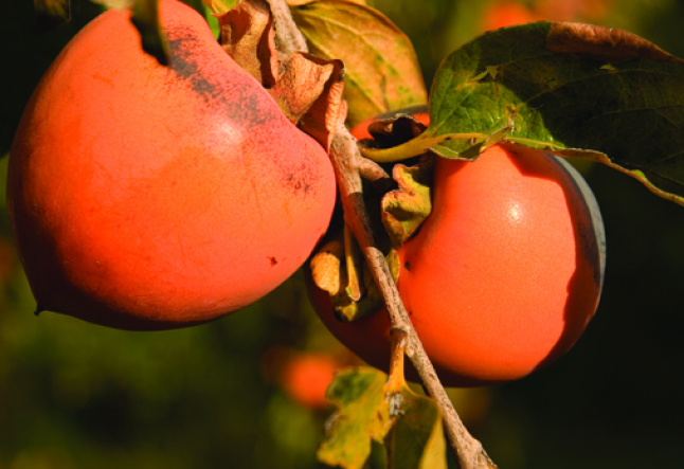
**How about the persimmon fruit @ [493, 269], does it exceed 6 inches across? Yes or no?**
no

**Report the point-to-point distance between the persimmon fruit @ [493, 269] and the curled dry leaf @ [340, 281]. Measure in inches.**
about 1.4 inches

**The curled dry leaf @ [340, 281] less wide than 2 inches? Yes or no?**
yes

